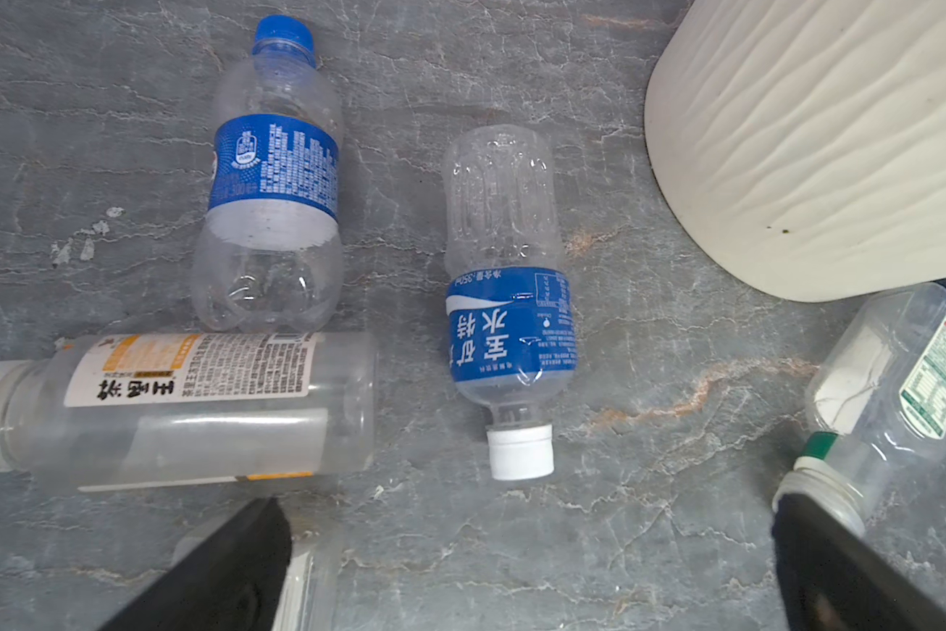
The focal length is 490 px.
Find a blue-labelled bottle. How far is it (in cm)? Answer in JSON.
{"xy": [512, 342], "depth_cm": 22.0}
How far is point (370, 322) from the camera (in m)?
0.268
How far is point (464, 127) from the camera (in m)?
0.317
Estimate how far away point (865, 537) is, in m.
0.301
